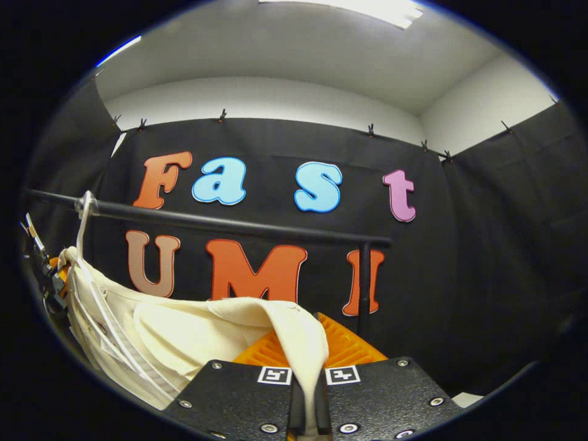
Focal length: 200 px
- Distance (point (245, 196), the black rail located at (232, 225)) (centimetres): 59
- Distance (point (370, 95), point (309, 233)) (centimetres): 211
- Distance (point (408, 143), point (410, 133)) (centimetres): 79
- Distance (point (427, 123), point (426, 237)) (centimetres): 168
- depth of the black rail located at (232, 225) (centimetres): 22
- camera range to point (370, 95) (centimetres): 152
